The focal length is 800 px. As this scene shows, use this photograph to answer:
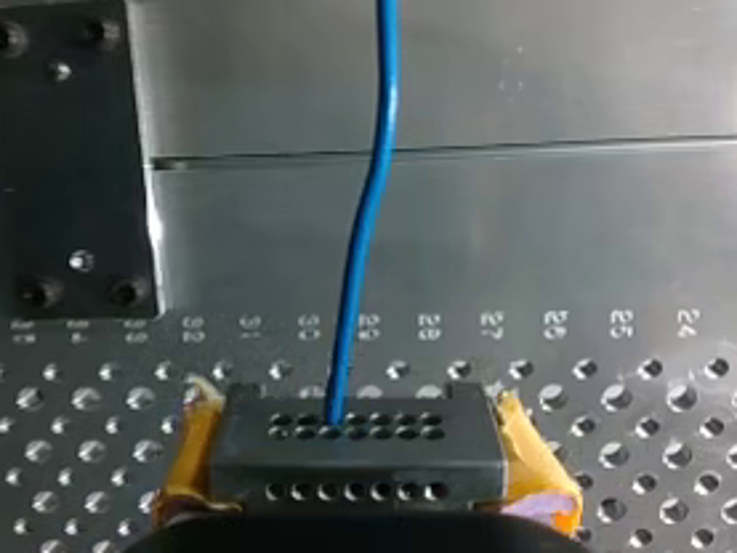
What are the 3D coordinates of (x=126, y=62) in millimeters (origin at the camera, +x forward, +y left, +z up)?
(247, 74, 65)

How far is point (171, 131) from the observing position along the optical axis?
0.837 feet

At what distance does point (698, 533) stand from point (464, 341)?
0.346 feet

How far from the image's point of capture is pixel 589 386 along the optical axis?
0.859 feet

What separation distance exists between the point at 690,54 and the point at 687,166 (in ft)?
0.104

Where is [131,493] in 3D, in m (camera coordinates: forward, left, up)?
(0.284, 0.086, -0.078)

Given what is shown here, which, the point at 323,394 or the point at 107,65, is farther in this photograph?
the point at 323,394

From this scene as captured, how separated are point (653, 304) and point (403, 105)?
10.0cm

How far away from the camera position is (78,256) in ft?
0.858

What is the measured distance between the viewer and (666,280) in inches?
9.96

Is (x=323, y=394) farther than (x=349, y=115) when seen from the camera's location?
Yes

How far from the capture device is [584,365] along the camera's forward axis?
0.870ft

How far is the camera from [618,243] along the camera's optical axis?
25.2 cm

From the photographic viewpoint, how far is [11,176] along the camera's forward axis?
0.259 meters

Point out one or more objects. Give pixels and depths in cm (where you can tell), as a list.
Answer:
- blue cable [373,174]
- dark grey block [360,469]
- black bolted plate [59,160]: 25.6 cm

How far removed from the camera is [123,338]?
27.1 cm

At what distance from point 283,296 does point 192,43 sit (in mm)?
83
